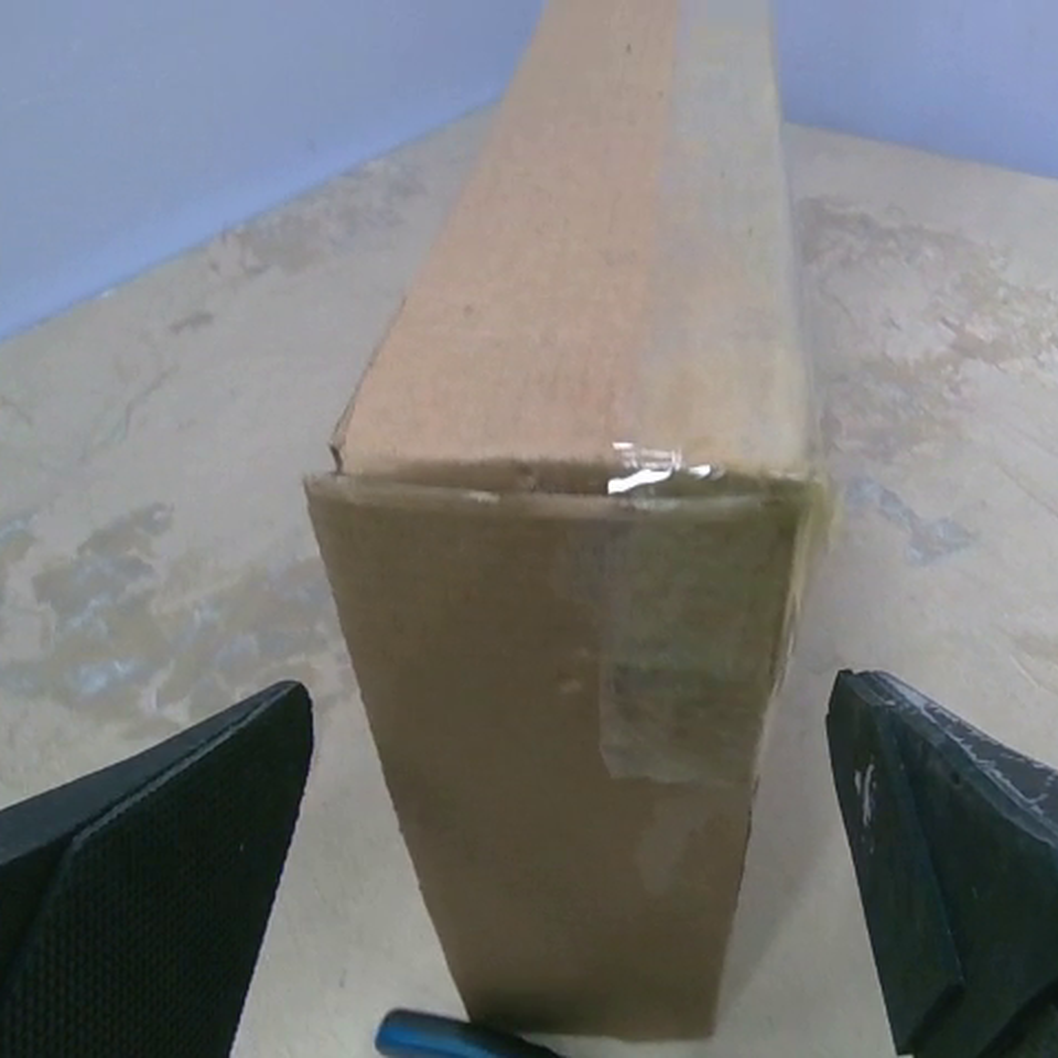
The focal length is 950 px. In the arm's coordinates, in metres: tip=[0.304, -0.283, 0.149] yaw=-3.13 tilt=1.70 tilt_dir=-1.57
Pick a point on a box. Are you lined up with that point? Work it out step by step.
Box: at (569, 497)
Going straight down, the gripper lands at: (583, 692)
Gap right in the image ≈ 0.003 m
Gap up in the image ≈ -0.007 m, after correcting for the viewing angle (in raw pixels, the point is above the landing spot)
Image right, in the arm's axes = (cos(yaw), sin(yaw)) = (cos(-3.13), sin(-3.13)) = (-1.000, -0.012)
Image up, in the arm's axes = (-sin(yaw), cos(yaw)) = (0.012, -1.000)
Move = gap right × image right + gap up × image up = 0.003 × (-1.000, -0.012) + (-0.007) × (0.012, -1.000) = (-0.003, 0.007) m
Goal = tip + move = (0.304, -0.283) + (-0.003, 0.007) = (0.301, -0.276) m
Length of the move = √((-0.003)² + 0.007²) = 0.008 m
Lined up (within 0.02 m)? 0.008 < 0.02, so yes
